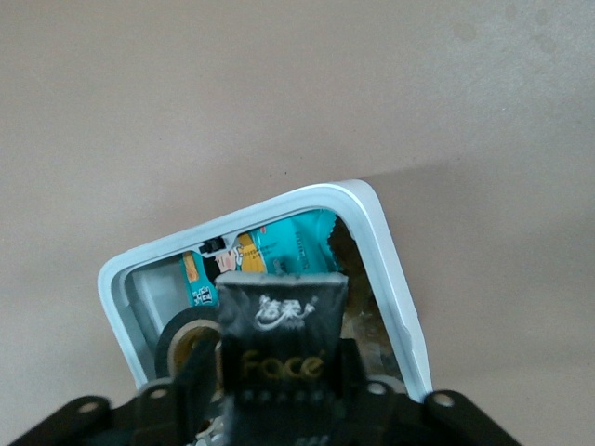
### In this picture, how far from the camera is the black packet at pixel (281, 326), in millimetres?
133

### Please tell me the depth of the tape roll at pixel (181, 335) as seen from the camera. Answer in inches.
7.8

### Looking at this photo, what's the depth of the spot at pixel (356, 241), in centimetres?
16.2

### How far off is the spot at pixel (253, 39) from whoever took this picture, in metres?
0.270

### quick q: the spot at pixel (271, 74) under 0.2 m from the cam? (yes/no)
No

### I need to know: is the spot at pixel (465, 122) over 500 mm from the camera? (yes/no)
No

